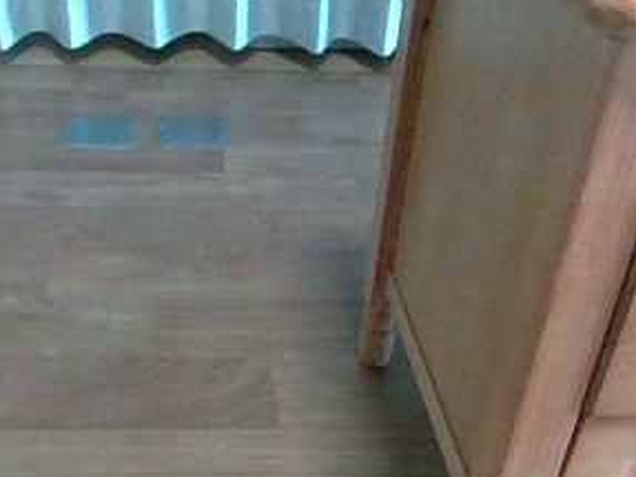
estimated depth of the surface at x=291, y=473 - 84.7 cm
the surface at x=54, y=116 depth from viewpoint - 159.6 cm
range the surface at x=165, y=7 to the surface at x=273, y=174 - 61.3 cm
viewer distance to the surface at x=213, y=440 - 88.0 cm
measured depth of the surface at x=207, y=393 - 94.2 cm
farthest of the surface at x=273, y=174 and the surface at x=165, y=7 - the surface at x=165, y=7
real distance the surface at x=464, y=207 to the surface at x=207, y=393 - 38.6 cm
